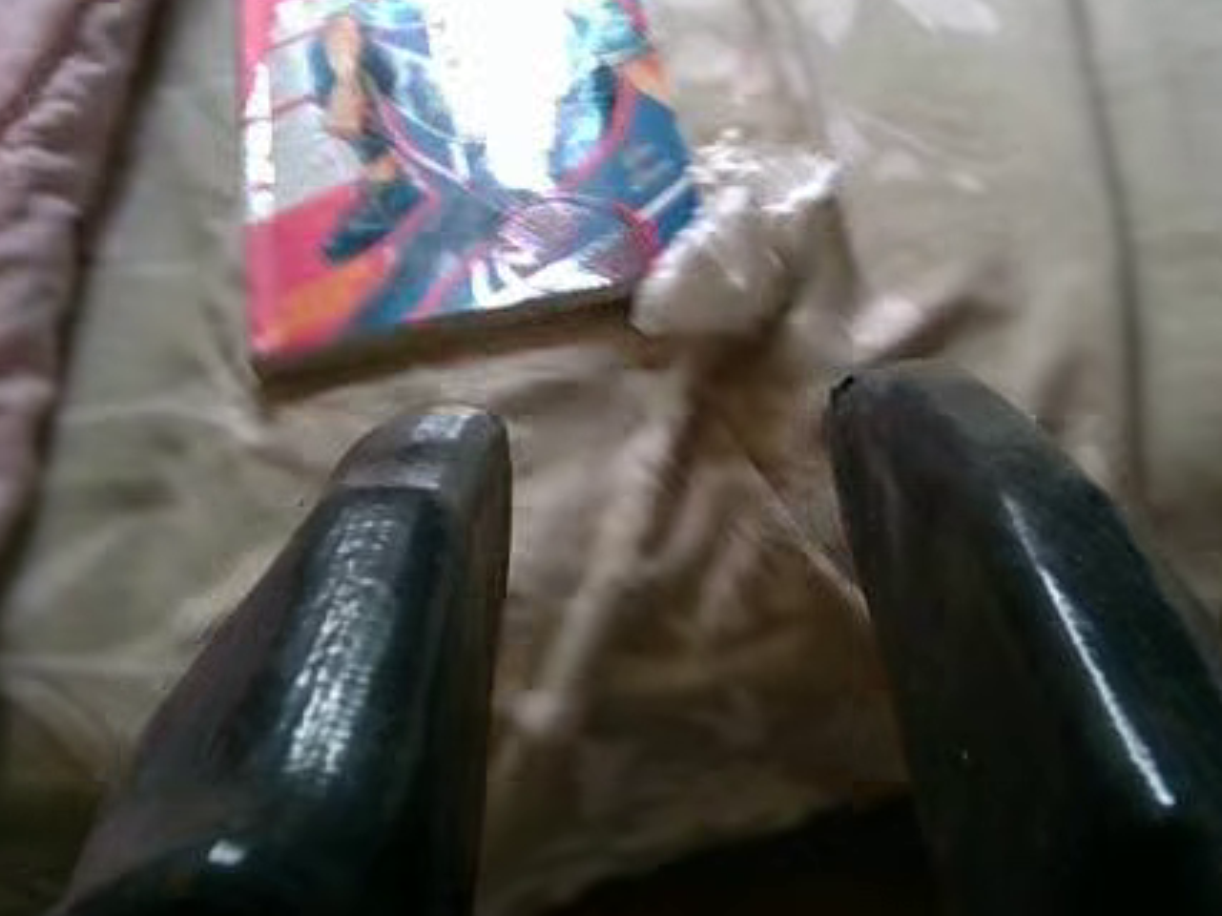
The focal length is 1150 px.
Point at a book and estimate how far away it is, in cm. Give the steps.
Position in the image: (462, 141)
Edge pixels: (243, 148), (659, 65)
Size in pixels = √((659 - 243)² + (148 - 65)²) = 424 px
Physical size ≈ 15.2 cm
Distance from the camera = focal length · physical size / size in pixels = 1150 · 15.2 / 424 = 41.2 cm
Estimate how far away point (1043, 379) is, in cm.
36.1
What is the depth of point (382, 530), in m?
0.069
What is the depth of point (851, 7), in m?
0.445
